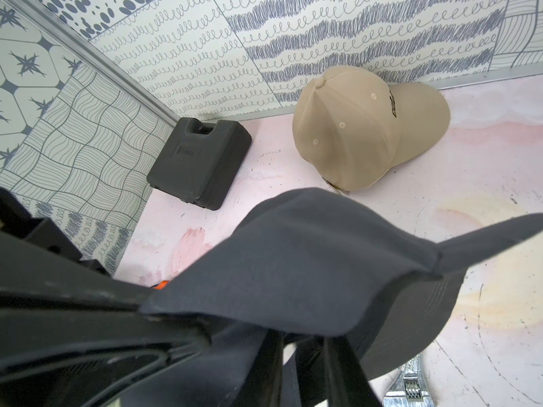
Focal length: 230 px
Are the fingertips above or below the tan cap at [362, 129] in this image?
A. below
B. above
A
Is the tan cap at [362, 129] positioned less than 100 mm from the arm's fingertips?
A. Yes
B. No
B
